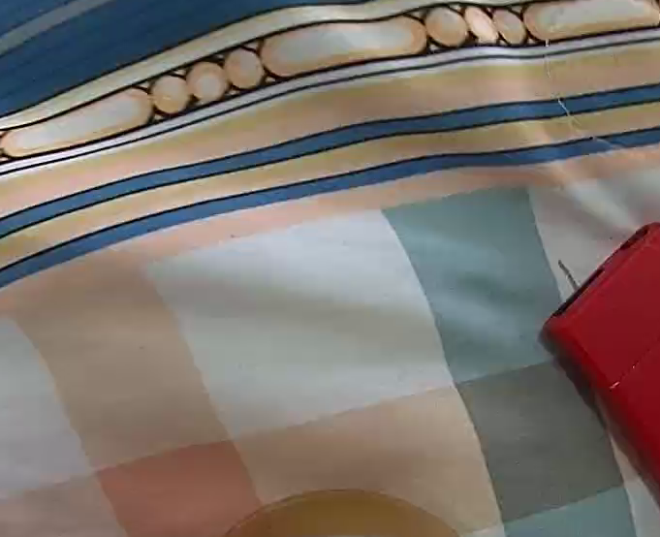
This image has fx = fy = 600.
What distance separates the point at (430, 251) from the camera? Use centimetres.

10.8 cm.

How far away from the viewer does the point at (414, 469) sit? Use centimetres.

10.5 cm.

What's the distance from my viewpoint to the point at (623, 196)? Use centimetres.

10.8 cm.

